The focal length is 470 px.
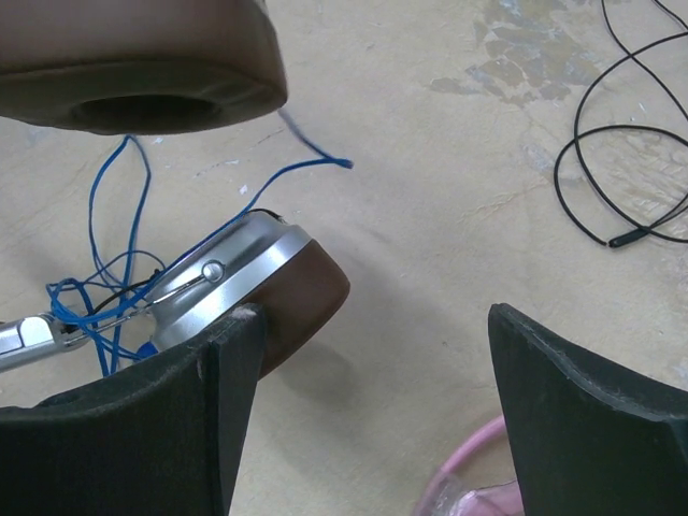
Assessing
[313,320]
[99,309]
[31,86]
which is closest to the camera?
[31,86]

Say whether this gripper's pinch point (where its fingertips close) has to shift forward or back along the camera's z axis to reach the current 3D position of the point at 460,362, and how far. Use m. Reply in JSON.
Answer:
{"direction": "forward", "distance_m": 0.092}

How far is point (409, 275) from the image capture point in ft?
0.860

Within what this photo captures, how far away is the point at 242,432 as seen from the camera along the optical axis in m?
0.130

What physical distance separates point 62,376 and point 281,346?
6.42 inches

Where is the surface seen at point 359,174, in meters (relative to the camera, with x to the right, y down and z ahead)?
(0.010, -0.051, 0.290)

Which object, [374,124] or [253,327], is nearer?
[253,327]

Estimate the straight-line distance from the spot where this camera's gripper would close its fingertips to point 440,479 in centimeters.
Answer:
9.3

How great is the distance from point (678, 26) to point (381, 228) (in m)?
0.263

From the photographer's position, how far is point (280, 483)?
228 millimetres

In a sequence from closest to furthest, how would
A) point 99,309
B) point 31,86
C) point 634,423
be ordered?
point 634,423 < point 31,86 < point 99,309

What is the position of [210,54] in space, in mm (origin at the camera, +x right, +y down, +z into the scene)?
(-30, -46, 108)

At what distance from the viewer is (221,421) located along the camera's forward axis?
111 millimetres

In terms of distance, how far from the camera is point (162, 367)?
0.096 metres

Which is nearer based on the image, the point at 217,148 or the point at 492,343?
the point at 492,343

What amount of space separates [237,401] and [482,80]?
0.271 meters

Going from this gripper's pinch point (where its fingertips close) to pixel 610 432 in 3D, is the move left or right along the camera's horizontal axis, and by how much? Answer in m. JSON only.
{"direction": "right", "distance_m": 0.031}

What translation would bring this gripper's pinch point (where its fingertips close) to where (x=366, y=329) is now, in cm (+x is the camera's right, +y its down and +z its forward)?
(0.2, 2.1, 10.4)

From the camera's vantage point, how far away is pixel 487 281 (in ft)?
0.839

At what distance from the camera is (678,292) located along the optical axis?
242 mm

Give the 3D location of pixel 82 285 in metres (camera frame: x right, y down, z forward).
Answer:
(-0.150, 0.016, 0.279)

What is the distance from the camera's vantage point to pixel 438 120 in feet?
0.983

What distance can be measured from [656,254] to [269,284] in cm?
22.3

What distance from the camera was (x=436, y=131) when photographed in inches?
11.68

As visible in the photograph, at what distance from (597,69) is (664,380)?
0.678 ft

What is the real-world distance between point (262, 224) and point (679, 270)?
231mm

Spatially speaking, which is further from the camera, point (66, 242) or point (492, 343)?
point (66, 242)
